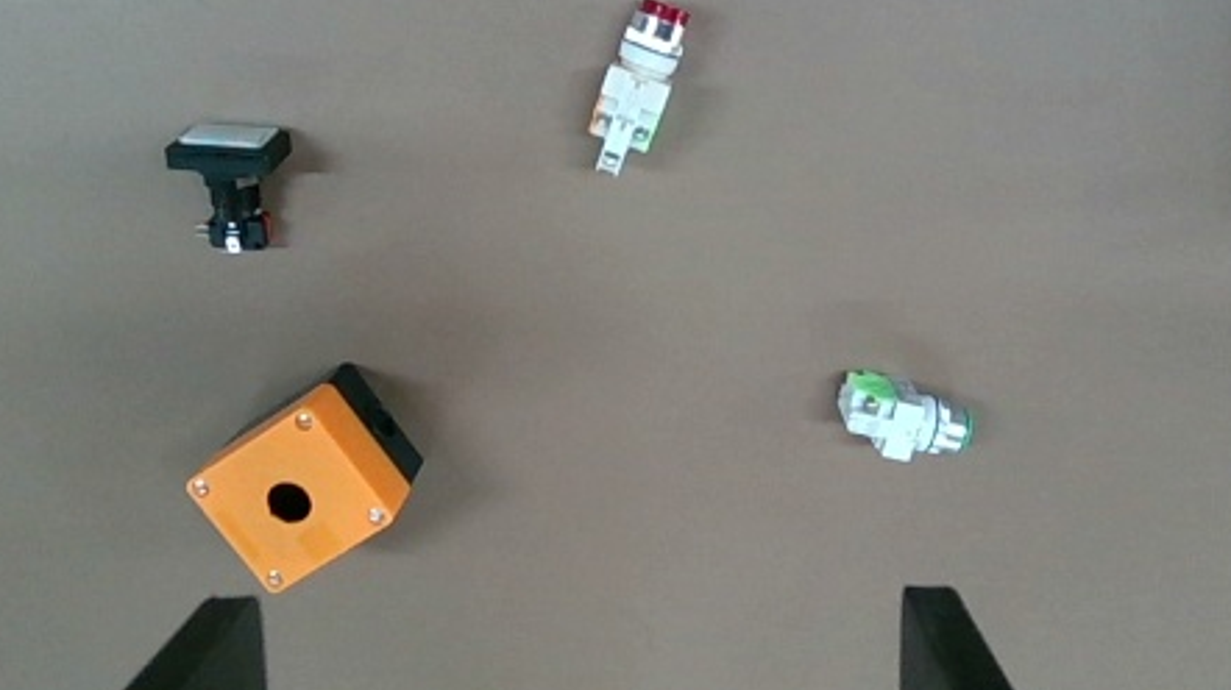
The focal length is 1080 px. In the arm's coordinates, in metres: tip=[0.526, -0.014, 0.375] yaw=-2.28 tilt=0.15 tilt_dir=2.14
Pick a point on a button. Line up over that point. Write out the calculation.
Button: at (641, 76)
Spot straight below the gripper: (670, 156)
Gap right in the picture ≈ -0.012 m
Gap up in the picture ≈ 0.044 m
Picture right, in the arm's axes = (cos(yaw), sin(yaw)) = (cos(-2.28), sin(-2.28)) = (-0.651, -0.759)
Picture up, in the arm's axes = (-sin(yaw), cos(yaw)) = (0.759, -0.651)
Move = gap right × picture right + gap up × picture up = -0.012 × (-0.651, -0.759) + 0.044 × (0.759, -0.651) = (0.041, -0.020) m
Goal = tip + move = (0.526, -0.014) + (0.041, -0.020) = (0.567, -0.034) m
Distance to move = √(0.041² + (-0.020)²) = 0.046 m
Lined up to begin with (within 0.02 m)? 0.046 ≥ 0.02, so no
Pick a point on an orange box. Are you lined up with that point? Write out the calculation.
Orange box: at (304, 485)
Spot straight below the gripper: (670, 156)
Gap right in the picture ≈ -0.173 m
Gap up in the picture ≈ -0.143 m
Picture right, in the arm's axes = (cos(yaw), sin(yaw)) = (cos(-2.28), sin(-2.28)) = (-0.651, -0.759)
Picture up, in the arm's axes = (-sin(yaw), cos(yaw)) = (0.759, -0.651)
Move = gap right × picture right + gap up × picture up = -0.173 × (-0.651, -0.759) + (-0.143) × (0.759, -0.651) = (0.004, 0.224) m
Goal = tip + move = (0.526, -0.014) + (0.004, 0.224) = (0.530, 0.210) m
Distance to move = √(0.004² + 0.224²) = 0.224 m
Lined up (within 0.02 m)? 0.224 ≥ 0.02, so no
